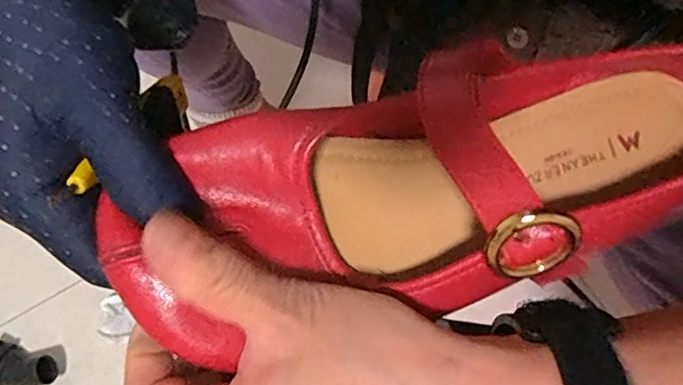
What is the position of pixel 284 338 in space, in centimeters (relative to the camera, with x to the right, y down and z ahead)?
(-1.8, 4.7, 18.4)

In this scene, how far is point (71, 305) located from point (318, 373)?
70.2 cm

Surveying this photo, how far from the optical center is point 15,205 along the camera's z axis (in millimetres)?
195

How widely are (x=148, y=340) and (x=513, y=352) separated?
131 mm

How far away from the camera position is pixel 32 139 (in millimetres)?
192

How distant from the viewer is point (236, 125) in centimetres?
21.7

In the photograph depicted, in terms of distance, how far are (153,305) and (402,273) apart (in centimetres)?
9.8

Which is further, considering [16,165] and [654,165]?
[654,165]

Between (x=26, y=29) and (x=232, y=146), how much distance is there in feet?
0.26

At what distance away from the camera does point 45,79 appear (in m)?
0.19

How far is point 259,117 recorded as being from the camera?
217mm

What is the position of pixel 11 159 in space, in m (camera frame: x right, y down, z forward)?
(-0.111, -0.011, 0.193)

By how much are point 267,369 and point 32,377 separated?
0.64m

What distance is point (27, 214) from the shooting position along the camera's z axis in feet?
0.65

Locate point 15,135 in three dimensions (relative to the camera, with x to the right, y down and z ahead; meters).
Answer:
(-0.109, -0.019, 0.192)

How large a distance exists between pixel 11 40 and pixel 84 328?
649 millimetres

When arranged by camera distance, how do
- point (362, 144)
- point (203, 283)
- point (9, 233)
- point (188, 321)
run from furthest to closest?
1. point (9, 233)
2. point (362, 144)
3. point (188, 321)
4. point (203, 283)

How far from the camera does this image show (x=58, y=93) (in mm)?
192

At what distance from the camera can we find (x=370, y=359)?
18.4cm

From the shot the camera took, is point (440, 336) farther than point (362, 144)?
No

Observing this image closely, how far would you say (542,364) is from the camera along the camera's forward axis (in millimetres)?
188

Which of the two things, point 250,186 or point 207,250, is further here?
point 250,186

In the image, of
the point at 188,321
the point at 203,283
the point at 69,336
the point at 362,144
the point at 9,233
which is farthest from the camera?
the point at 9,233
